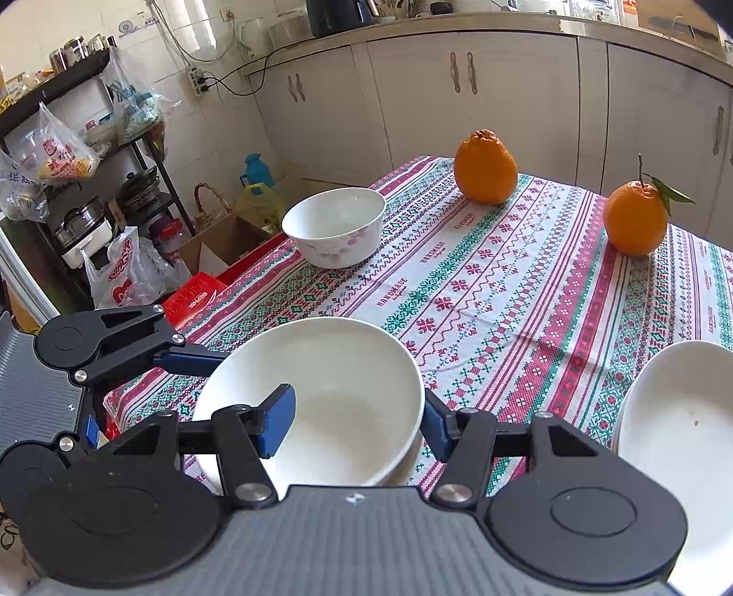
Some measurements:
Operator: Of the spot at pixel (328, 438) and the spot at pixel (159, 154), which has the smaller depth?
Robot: the spot at pixel (328, 438)
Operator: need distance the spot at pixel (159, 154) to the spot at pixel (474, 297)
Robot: ~1.35 m
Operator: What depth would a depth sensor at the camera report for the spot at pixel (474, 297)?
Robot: ~0.29 m
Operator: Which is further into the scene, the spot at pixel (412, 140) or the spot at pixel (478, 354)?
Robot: the spot at pixel (412, 140)
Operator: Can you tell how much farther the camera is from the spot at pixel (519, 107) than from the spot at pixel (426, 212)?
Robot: ~0.40 m
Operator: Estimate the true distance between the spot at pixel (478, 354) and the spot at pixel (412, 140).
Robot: ~1.17 m
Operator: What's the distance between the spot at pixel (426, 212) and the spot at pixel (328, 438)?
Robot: ~0.33 m
